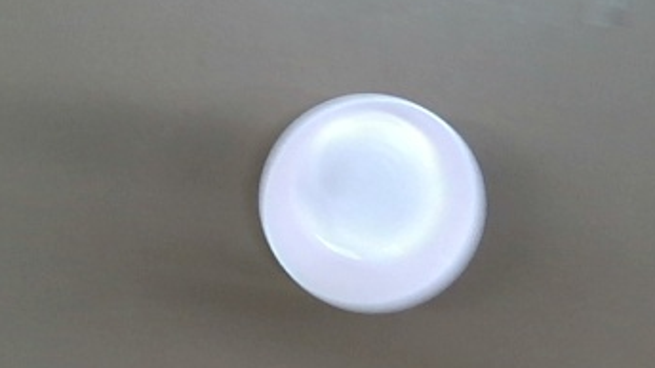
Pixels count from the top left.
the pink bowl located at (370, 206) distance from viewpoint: 0.441 meters.
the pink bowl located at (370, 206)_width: 0.133 meters.
